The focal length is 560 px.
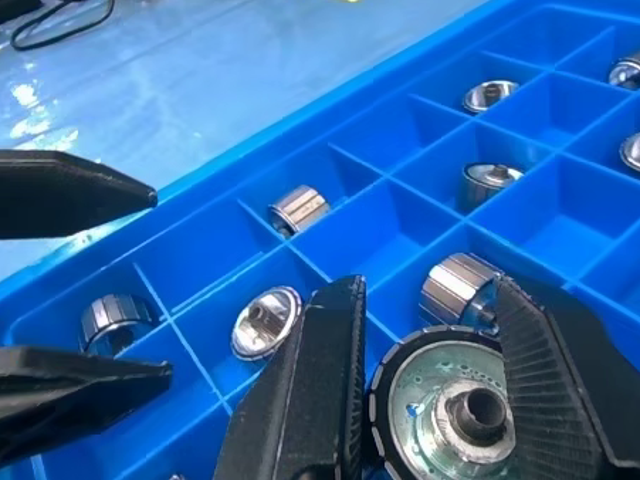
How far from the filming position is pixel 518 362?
0.08 m

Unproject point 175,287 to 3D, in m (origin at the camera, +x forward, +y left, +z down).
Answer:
(0.265, 0.066, 0.022)

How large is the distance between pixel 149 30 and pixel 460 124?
54.7 cm

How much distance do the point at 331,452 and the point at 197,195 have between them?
0.687 feet

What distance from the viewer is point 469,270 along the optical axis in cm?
20.2

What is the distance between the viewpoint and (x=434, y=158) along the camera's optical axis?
256 mm

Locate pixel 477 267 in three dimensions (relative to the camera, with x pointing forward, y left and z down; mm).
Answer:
(204, -58, 10)

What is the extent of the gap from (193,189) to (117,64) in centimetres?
44.9

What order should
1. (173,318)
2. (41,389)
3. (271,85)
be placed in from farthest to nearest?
(271,85) > (173,318) > (41,389)

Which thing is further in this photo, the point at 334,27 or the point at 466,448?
the point at 334,27

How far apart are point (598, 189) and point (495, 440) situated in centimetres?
16.6

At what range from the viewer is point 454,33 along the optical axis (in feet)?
0.96

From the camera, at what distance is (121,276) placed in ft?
0.81

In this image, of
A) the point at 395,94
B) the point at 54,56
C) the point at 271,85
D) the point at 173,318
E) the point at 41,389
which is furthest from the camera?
the point at 54,56

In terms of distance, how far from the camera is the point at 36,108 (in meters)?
0.61

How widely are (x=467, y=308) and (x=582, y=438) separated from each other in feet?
0.45

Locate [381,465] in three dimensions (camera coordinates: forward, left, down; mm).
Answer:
(88, -10, 35)

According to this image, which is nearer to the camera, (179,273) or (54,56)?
(179,273)

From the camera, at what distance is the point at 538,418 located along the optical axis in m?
0.07

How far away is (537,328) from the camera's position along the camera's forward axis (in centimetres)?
7.7

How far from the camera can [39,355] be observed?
11.9 centimetres

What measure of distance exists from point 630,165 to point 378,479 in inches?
7.99

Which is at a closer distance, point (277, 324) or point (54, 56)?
point (277, 324)
